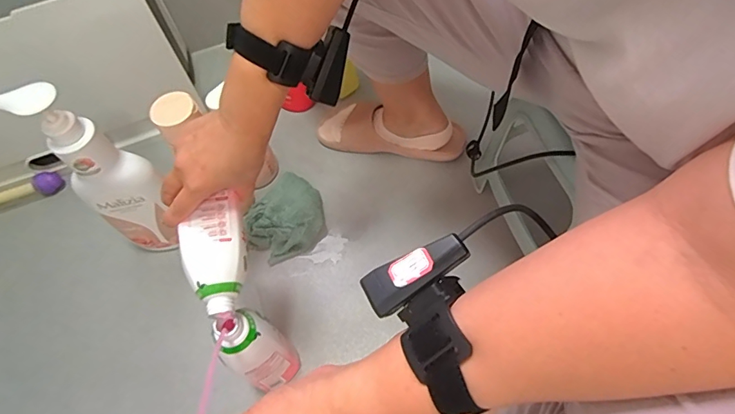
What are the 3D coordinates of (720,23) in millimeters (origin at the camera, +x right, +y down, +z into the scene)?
(134, -70, 171)

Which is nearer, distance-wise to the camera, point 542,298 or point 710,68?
point 710,68

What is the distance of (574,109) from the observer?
357mm

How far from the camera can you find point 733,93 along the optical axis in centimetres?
17.1

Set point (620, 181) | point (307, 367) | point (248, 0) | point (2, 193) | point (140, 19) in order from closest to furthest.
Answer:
point (620, 181) → point (248, 0) → point (307, 367) → point (140, 19) → point (2, 193)

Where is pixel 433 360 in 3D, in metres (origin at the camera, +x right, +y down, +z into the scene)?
(0.036, 0.082, 0.240)

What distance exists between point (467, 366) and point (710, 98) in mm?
162

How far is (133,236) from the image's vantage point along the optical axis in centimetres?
69.2

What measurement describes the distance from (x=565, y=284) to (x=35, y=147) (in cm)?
87.1

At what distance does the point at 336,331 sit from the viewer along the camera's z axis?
645 mm

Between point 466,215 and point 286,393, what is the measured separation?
498mm

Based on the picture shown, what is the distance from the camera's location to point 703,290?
0.175m

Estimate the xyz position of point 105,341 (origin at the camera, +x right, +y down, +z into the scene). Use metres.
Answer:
(-0.383, 0.197, 0.678)

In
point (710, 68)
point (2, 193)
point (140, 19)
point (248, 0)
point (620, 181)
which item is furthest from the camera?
point (2, 193)

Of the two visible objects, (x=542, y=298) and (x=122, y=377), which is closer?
(x=542, y=298)

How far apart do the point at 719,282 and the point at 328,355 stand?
1.718 feet

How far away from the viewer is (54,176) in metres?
0.820

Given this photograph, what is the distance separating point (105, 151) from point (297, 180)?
0.264 metres

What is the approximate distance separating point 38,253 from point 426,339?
76.1 centimetres

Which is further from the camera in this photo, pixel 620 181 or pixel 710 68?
pixel 620 181

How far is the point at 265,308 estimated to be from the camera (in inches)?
26.76

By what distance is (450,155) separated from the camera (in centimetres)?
75.8

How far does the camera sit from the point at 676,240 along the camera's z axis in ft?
0.630
